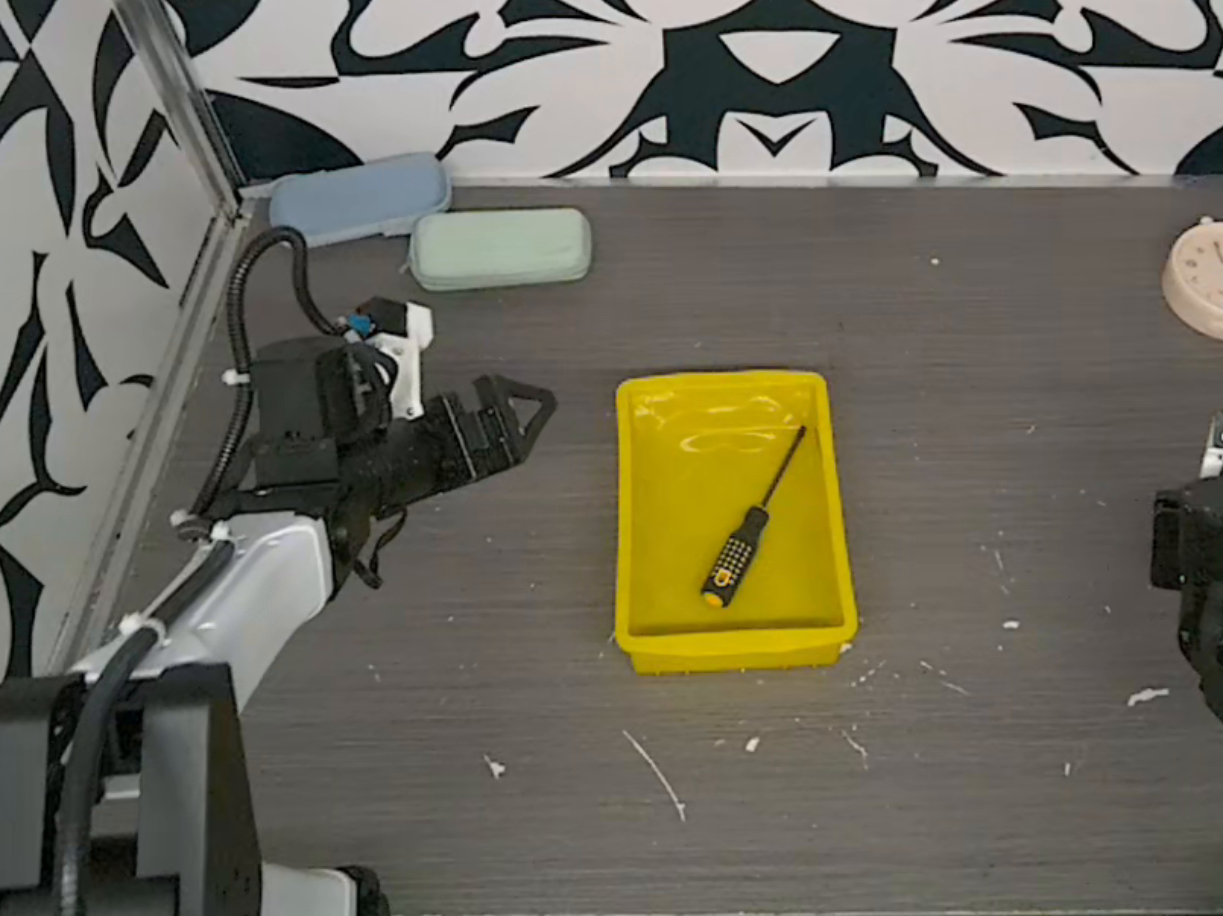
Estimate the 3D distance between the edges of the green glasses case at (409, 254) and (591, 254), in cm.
18.2
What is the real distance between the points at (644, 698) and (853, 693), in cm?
16.1
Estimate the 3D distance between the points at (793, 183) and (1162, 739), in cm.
64.9
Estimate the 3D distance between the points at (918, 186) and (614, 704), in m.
0.652
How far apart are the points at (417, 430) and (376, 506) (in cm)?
6.2
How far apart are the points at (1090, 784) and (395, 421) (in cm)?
57.0
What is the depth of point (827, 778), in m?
0.855
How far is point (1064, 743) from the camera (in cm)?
86.7
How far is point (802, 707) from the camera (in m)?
0.882
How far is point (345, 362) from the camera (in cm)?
73.7
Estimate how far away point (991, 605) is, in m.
0.940
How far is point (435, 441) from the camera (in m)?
0.803
